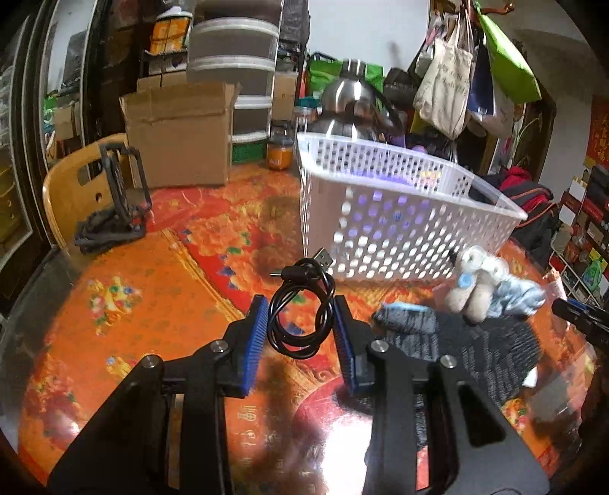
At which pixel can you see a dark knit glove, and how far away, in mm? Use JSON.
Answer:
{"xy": [457, 343], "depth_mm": 134}

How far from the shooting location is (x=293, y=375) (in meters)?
0.162

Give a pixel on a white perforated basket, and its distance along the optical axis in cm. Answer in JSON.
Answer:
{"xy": [381, 213], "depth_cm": 18.6}

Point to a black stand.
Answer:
[114, 206]

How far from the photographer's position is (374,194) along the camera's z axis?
0.573 ft

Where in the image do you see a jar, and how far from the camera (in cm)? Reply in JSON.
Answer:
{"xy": [280, 152], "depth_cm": 50.0}

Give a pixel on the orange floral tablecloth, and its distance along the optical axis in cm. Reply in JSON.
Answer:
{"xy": [133, 297], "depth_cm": 19.4}

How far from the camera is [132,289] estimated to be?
202mm

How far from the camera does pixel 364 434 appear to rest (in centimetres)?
12.1

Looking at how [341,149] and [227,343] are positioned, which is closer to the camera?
[227,343]

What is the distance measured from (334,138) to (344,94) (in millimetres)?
139

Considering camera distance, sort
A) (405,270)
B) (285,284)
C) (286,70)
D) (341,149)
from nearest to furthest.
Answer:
(285,284)
(405,270)
(341,149)
(286,70)

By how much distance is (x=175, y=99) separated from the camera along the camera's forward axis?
307mm

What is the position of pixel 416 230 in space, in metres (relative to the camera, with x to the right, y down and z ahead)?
(0.108, -0.010, 0.195)

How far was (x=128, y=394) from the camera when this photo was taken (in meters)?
0.047

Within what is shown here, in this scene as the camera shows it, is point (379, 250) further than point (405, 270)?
No

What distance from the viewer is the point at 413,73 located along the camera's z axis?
80.7cm

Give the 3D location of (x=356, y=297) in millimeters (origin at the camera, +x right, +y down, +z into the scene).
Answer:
(62, 61, 238)

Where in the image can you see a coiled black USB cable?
(284, 335)

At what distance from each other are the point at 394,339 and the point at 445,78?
94.7cm

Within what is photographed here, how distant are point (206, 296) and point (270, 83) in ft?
1.748

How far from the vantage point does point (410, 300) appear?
239 mm

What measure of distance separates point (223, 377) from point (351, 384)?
0.043 meters
